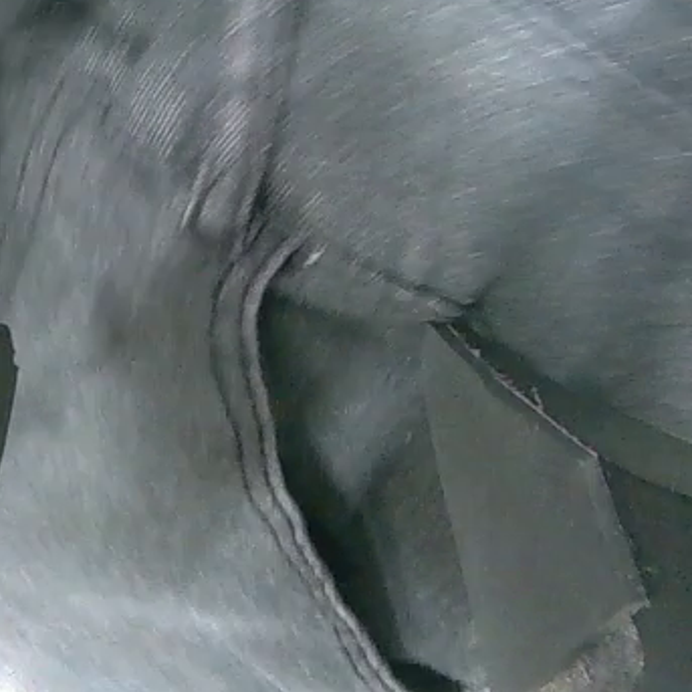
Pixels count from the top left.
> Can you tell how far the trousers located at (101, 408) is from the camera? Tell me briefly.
Somewhere near 171 millimetres.
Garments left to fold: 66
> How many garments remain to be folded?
66 garments
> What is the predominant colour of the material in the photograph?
Grey
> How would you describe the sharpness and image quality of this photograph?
Somewhat soft and grainy
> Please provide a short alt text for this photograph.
A close view of crumpled grey fabric with a stitched seam and folds.
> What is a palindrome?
A palindrome is a word or phrase that reads the same forwards and backwards.
